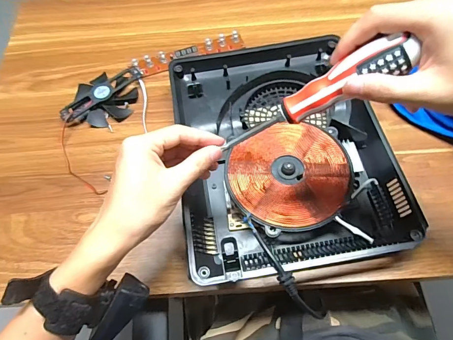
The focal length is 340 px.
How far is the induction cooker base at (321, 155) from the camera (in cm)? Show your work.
Edges: (187, 259), (428, 223)
True size: about 34.3 cm
Apparent size = sqrt((428 - 187)^2 + (259 - 223)^2) = 244 px
Depth = focal length * true size / apparent size = 340 * 34.3 / 244 = 47.8 cm
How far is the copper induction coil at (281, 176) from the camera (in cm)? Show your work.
Edges: (224, 176), (352, 176)
True size: about 16.1 cm
Apparent size = 352 - 224 = 128 px
Depth = focal length * true size / apparent size = 340 * 16.1 / 128 = 42.8 cm
